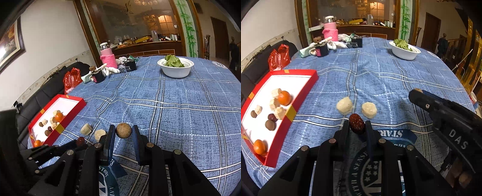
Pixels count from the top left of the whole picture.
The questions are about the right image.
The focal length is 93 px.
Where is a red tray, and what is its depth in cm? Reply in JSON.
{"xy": [304, 96], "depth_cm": 19.1}
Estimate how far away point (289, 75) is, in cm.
25.2
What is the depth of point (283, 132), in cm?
12.5
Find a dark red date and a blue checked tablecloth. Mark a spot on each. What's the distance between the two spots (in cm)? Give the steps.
Dark red date: pixel (356, 123), depth ≈ 11.6 cm
Blue checked tablecloth: pixel (376, 78), depth ≈ 21.9 cm
Gap in the image plane ≈ 9.5 cm
Depth gap = 21.9 - 11.6 = 10.3 cm
Straight-line distance = √(gap in the image plane² + depth gap²) = √(9.5² + 10.3²) = 14.0 cm
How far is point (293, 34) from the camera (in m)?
1.068
